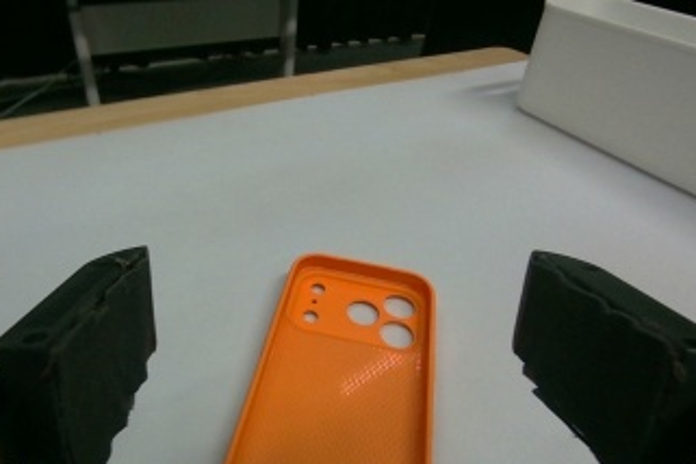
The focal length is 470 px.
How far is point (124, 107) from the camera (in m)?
0.45
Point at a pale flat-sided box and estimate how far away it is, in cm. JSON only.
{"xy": [638, 81], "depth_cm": 35.8}
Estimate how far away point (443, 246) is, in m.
0.29
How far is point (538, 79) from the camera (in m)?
0.42
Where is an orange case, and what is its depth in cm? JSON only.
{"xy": [328, 449], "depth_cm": 18.6}
